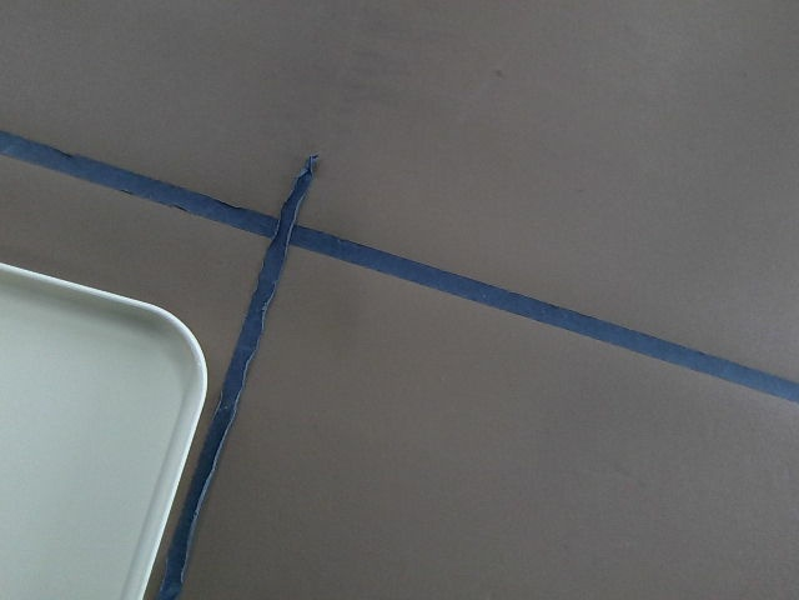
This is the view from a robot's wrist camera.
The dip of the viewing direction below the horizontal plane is 80 degrees.
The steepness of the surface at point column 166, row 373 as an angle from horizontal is 10 degrees.
